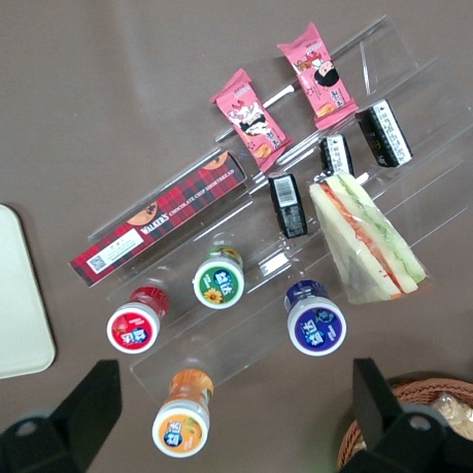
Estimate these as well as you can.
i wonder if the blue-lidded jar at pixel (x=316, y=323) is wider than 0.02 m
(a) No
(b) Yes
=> b
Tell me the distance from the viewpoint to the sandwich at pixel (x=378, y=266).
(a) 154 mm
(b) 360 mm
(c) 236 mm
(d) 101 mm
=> b
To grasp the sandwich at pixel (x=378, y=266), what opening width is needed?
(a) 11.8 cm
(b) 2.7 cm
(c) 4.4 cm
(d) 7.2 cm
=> d
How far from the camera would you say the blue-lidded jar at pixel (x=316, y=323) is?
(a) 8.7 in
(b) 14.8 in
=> b
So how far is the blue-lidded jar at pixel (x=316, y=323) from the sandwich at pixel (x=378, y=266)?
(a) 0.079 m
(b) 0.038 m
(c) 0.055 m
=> a
